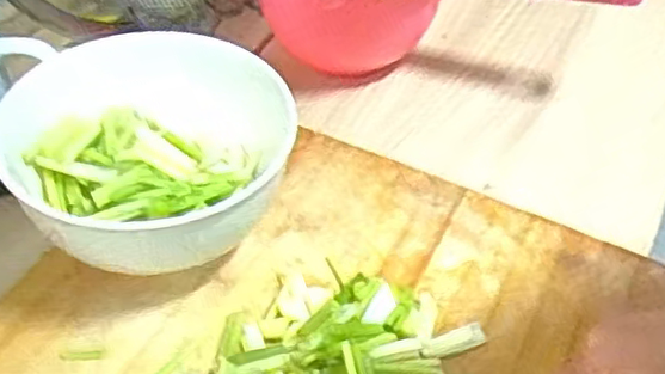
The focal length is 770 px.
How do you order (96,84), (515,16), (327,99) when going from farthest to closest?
1. (515,16)
2. (327,99)
3. (96,84)

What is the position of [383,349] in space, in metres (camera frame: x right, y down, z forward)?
(0.026, 0.082, 0.389)

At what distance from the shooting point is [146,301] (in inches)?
16.37

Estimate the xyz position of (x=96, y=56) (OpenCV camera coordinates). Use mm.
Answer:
(-138, -76, 447)

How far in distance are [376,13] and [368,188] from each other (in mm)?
128

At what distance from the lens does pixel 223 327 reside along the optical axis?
410 millimetres

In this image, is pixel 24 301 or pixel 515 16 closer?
pixel 24 301

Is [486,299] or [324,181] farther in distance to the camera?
[324,181]

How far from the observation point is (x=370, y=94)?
0.584 m

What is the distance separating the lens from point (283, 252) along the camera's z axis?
44.4 centimetres

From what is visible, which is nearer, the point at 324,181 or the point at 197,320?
the point at 197,320

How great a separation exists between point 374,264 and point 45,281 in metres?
0.184

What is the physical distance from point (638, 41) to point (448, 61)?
177 mm

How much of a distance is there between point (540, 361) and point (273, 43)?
32.2 cm

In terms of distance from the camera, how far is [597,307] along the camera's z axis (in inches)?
17.27

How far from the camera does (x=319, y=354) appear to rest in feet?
1.246

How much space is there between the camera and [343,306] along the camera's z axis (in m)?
0.410

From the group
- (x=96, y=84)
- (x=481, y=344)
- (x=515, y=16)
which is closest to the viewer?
(x=481, y=344)

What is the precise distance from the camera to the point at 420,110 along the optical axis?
0.588 m

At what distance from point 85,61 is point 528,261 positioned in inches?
11.15

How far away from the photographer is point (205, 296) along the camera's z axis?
42.2 centimetres

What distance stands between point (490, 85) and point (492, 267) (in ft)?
0.647

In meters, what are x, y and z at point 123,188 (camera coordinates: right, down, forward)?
(-0.110, 0.001, 0.404)
